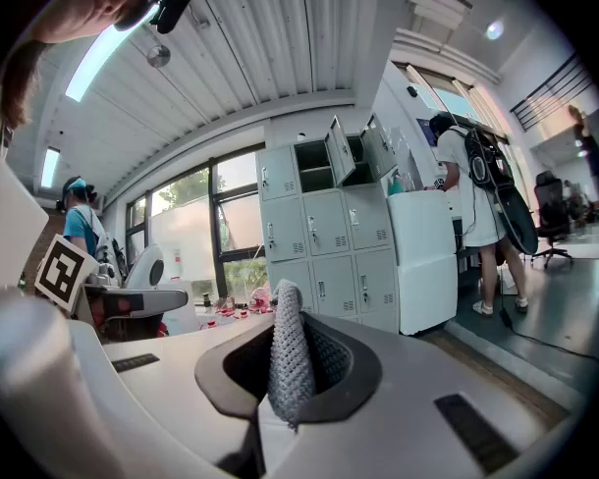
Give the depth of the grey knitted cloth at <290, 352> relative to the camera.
Approx. 6.0 cm

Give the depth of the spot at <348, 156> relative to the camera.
Approx. 80.3 cm

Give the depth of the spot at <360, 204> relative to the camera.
Approx. 98.9 cm

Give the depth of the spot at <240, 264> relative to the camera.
Approx. 184.9 cm

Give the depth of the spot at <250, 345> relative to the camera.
Approx. 6.2 cm

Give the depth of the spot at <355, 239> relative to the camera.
Approx. 97.8 cm

